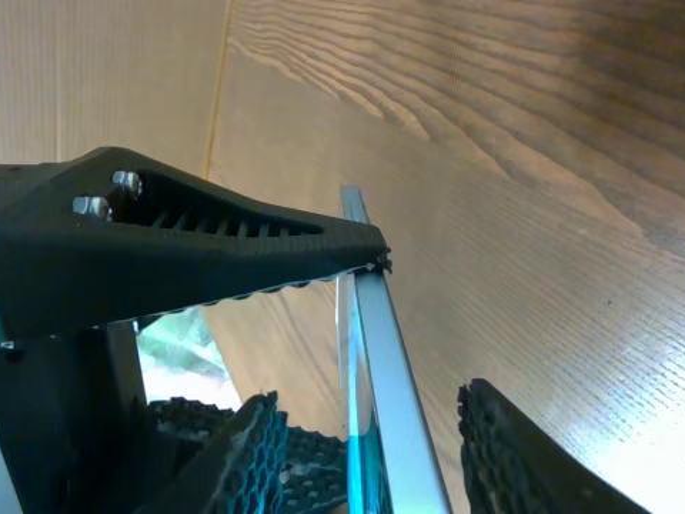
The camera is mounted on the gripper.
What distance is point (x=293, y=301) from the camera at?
around 0.519 m

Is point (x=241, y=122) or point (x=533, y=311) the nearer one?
point (x=533, y=311)

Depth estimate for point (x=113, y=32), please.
around 0.638 m

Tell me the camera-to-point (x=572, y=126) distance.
around 0.235 m

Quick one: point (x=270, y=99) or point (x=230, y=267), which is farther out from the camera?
point (x=270, y=99)

